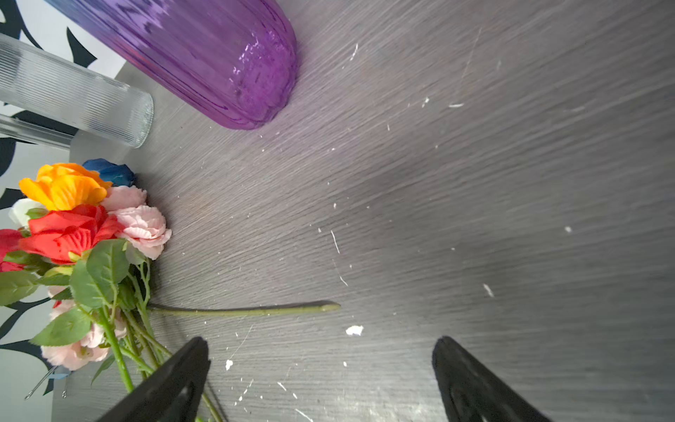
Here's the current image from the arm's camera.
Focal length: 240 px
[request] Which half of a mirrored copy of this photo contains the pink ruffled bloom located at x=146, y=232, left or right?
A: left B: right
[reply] B
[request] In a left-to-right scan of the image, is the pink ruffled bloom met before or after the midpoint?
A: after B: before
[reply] B
